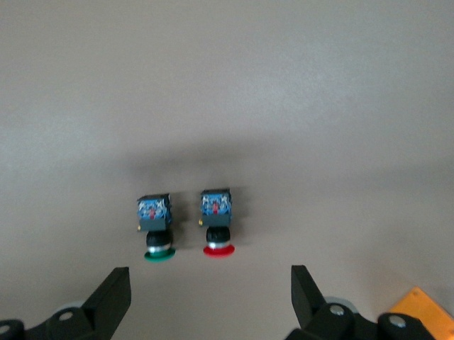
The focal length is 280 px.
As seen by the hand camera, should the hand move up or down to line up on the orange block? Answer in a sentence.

Go down.

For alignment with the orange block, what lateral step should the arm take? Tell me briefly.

Estimate: 9.4 inches right.

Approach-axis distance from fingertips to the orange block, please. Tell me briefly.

Estimated 5.8 inches.

